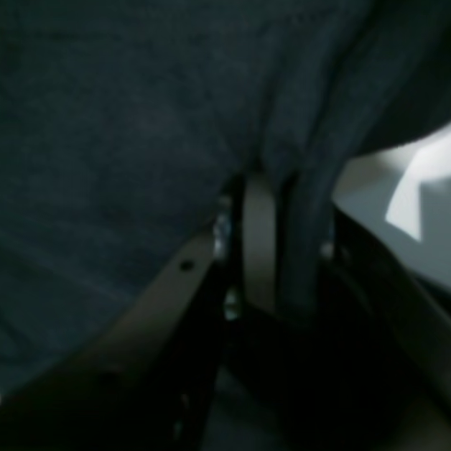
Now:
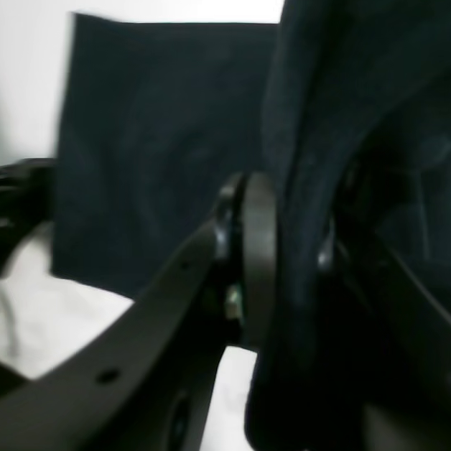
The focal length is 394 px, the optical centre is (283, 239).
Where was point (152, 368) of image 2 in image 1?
on the gripper
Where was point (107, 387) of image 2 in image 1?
on the gripper
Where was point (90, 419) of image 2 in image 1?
on the gripper
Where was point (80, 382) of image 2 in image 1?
on the gripper
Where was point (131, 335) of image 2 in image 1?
on the gripper
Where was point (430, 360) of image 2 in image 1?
on the gripper
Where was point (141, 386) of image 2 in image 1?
on the gripper
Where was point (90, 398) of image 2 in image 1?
on the gripper
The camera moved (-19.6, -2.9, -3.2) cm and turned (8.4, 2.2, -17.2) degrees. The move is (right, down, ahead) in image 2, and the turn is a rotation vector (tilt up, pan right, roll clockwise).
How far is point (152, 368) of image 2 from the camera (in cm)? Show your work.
Same point in image 1: it moves with the camera, so can't triangulate
Depth: about 6.0 cm
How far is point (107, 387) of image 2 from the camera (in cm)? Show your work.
Same point in image 1: it moves with the camera, so can't triangulate
Depth: about 5.5 cm
